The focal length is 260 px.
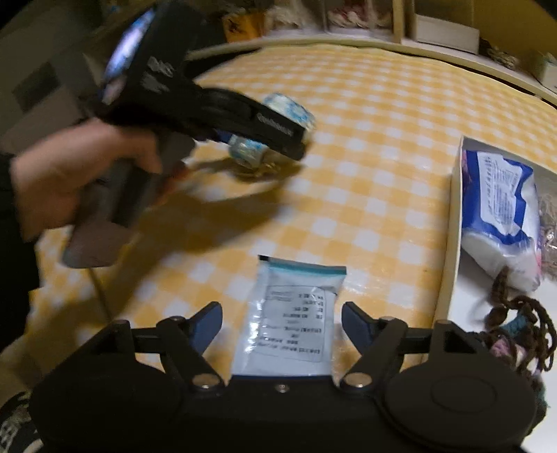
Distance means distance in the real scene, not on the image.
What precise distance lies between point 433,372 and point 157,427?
66 mm

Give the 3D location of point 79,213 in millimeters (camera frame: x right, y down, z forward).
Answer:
(-134, -19, 131)

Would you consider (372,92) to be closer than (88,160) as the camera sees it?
No

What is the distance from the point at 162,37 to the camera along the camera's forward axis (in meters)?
0.103

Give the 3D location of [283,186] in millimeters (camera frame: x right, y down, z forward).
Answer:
(0, -55, 255)

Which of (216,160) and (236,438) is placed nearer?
(236,438)

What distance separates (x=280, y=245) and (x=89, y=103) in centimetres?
165.0

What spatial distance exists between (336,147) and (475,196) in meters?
0.163

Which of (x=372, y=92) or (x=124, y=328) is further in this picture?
(x=372, y=92)

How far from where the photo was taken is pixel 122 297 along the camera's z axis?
20.6 centimetres

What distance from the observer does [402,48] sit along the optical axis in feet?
1.325

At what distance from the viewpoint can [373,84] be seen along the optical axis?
340mm

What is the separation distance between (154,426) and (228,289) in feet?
0.541

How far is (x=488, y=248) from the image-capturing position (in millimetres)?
141

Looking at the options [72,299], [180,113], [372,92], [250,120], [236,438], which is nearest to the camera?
[236,438]

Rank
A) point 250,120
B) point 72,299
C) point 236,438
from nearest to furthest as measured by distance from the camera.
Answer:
point 236,438, point 250,120, point 72,299

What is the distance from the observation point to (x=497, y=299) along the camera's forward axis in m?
0.138

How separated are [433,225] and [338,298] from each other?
11.3 cm

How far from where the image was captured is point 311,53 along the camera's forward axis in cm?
44.6

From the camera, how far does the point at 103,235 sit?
0.495ft

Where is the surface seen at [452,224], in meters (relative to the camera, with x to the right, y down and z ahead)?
(0.136, -0.015, 0.177)

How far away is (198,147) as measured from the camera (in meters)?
0.312

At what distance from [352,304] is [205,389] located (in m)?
0.092
